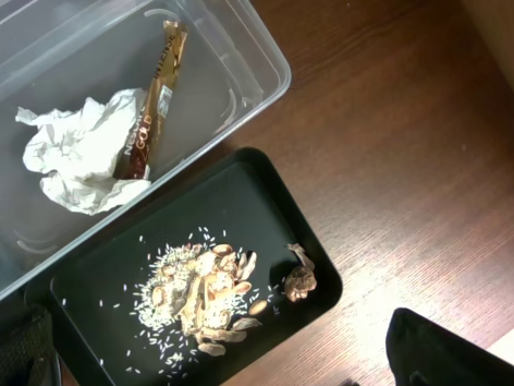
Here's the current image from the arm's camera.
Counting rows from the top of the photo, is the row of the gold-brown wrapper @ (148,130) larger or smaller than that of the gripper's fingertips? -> smaller
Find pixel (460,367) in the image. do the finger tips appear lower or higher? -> higher
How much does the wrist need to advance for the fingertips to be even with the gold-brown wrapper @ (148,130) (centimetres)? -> 26.1 centimetres
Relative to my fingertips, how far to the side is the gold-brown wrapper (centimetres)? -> 6.7 centimetres to the left
